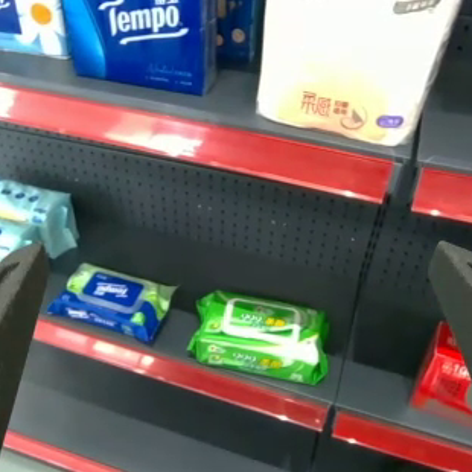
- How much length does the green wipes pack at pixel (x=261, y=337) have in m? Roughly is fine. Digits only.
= 0.17
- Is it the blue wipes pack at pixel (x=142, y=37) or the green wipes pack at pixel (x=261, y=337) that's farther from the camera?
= green wipes pack
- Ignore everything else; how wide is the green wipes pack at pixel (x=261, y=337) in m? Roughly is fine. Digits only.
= 0.11
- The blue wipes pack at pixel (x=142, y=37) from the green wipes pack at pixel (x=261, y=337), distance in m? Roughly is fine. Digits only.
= 0.41
